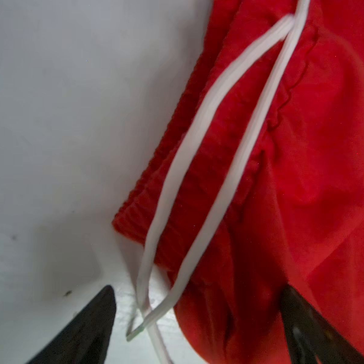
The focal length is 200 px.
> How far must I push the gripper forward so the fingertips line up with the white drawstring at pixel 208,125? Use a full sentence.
The remaining forward travel before the fingers are even with the white drawstring at pixel 208,125 is 3.1 centimetres.
